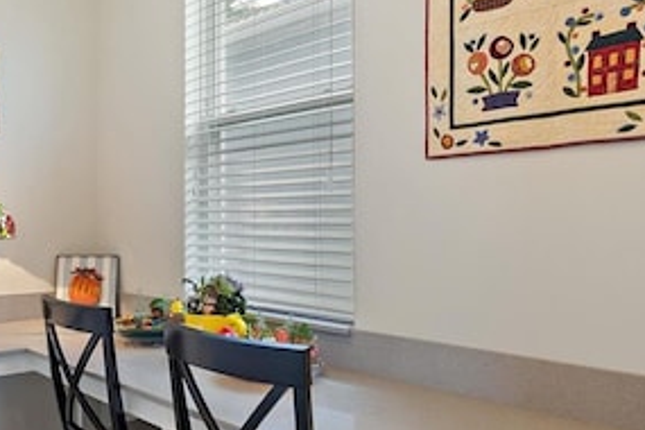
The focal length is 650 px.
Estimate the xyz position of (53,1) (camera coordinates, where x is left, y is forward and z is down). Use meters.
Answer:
(1.30, 2.97, -1.03)

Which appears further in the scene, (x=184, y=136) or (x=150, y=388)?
(x=184, y=136)

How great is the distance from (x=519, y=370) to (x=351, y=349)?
1.71ft

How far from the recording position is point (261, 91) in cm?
241

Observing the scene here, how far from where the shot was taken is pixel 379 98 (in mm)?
1991

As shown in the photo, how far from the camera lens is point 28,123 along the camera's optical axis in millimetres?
2869

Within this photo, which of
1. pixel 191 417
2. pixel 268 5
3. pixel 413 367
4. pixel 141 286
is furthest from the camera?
pixel 141 286

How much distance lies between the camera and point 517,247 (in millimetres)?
1716

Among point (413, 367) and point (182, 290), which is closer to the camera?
point (413, 367)

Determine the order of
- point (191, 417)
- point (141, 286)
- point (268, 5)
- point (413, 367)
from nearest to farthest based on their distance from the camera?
point (191, 417), point (413, 367), point (268, 5), point (141, 286)

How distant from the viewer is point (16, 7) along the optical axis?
9.28 ft

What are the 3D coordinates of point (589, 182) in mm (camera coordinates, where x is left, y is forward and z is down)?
(-597, 1605, -76)

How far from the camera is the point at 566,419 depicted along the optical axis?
1606 mm

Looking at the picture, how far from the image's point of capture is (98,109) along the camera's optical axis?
3136 mm

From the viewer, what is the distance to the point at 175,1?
271 cm

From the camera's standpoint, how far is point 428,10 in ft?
6.15

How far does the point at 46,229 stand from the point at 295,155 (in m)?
1.41

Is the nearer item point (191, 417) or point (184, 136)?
point (191, 417)

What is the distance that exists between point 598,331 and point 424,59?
2.73 ft

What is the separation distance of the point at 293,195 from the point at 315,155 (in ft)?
0.57

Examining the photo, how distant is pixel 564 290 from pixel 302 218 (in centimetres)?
90

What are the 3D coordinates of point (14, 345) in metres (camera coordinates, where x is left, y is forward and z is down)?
(1.15, 2.29, 0.49)

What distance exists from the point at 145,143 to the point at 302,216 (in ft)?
3.28
